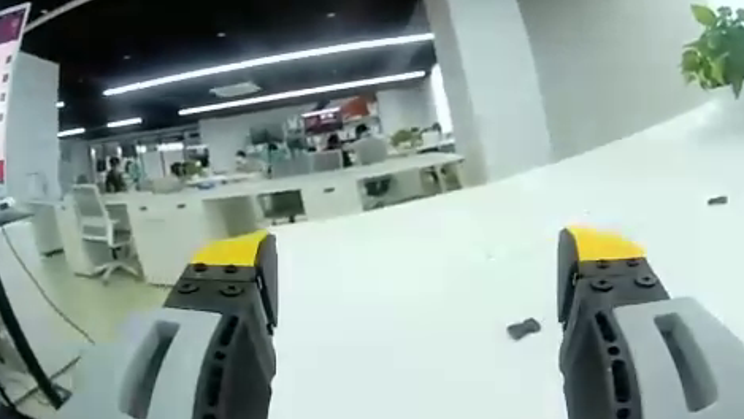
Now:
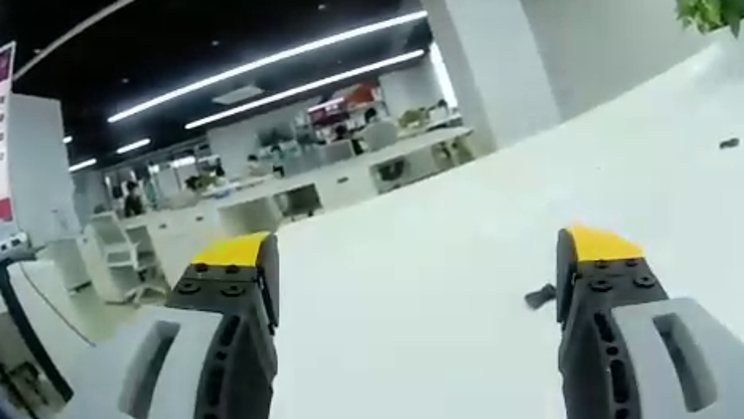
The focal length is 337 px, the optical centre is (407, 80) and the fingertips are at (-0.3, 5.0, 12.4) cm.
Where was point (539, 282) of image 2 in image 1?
[520, 315]
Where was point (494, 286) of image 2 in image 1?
[485, 312]
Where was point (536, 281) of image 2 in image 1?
[522, 313]
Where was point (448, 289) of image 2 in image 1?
[435, 311]
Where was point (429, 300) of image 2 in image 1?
[416, 319]
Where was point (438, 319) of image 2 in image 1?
[425, 338]
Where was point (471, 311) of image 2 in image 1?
[458, 334]
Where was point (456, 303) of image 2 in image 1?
[443, 325]
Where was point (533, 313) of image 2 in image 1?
[517, 343]
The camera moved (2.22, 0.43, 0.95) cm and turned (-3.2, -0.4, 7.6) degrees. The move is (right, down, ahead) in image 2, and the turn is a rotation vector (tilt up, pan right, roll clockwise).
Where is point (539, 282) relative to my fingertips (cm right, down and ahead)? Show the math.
Match in image 1: (520, 315)
Lens distortion: too large to triangulate
Depth by eye ≈ 26.5 cm
Right of the camera ≈ 12.7 cm
Down from the camera ≈ 19.4 cm
From the fingertips = (right, down, depth) - fingertips = (12.7, 19.4, 26.5) - (-0.3, 5.0, 12.4) = (13.0, 14.4, 14.1) cm
Would the fingertips close on that exact spot? no
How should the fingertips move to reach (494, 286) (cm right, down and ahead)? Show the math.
Match in image 1: (485, 312)
Lens distortion: too large to triangulate
Depth by eye ≈ 29.0 cm
Right of the camera ≈ 8.8 cm
Down from the camera ≈ 21.0 cm
From the fingertips = (right, down, depth) - fingertips = (8.8, 21.0, 29.0) - (-0.3, 5.0, 12.4) = (9.1, 16.0, 16.6) cm
Would the fingertips close on that exact spot? no
